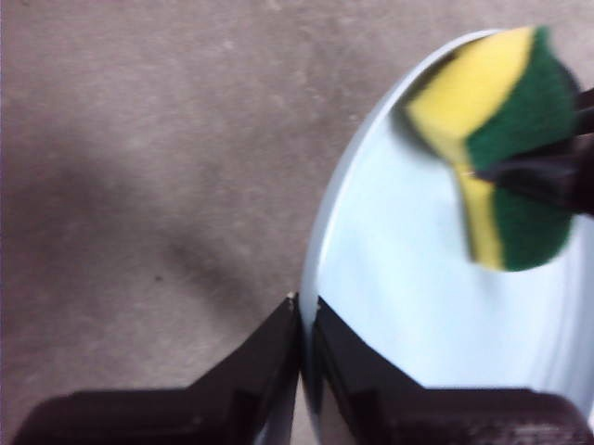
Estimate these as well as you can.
Which is the more faraway one, the surface at [132, 100] or the plate at [407, 307]?
Answer:
The surface at [132, 100].
Could you check if the cloth at [506, 158] is closer to the camera than 9 centimetres? Answer yes or no.
Answer:
No.
Need depth of the surface at [141, 31] from the camera. Give it in cm. Round it. Say it as you would aloud.
Answer:
Thirty-six centimetres.
